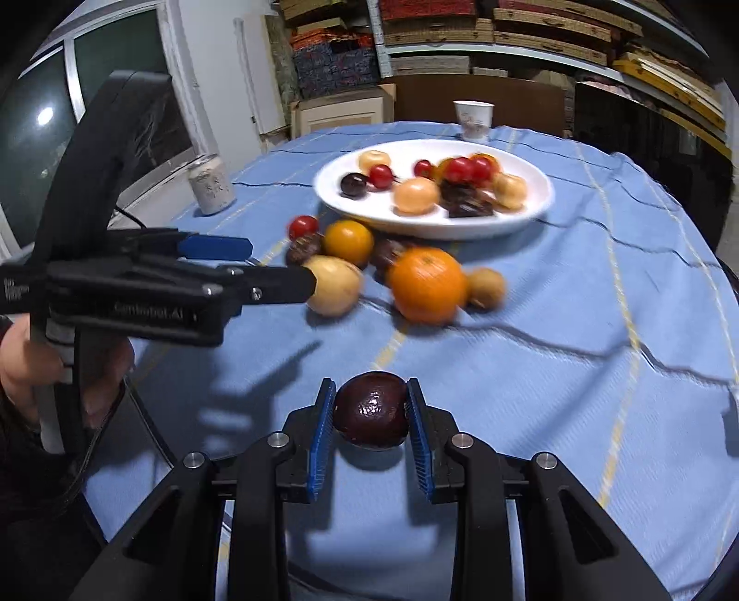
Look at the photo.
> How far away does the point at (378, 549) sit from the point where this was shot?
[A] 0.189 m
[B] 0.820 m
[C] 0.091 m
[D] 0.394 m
[C]
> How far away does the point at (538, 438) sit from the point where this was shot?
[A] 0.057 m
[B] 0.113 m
[B]
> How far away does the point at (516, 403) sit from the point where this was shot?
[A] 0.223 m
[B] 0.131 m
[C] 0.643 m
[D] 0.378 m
[B]
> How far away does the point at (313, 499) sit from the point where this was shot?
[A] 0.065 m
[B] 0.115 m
[A]
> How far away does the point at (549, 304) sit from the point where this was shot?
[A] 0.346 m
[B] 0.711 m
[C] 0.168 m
[C]
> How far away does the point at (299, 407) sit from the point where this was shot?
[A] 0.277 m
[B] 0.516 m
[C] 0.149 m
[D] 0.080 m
[C]
